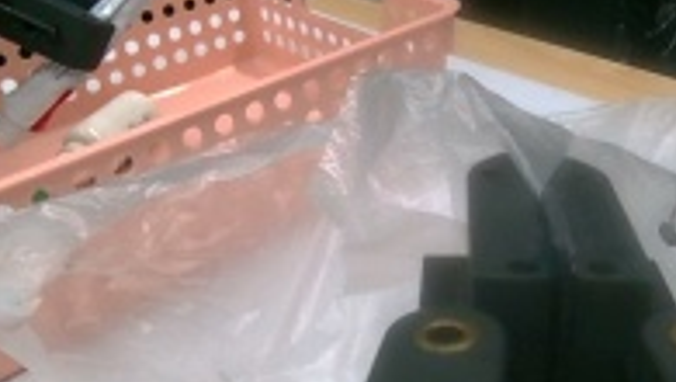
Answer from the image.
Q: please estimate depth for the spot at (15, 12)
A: around 32.1 cm
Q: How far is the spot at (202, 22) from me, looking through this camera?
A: around 53.4 cm
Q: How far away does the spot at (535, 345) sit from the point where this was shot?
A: around 7.7 cm
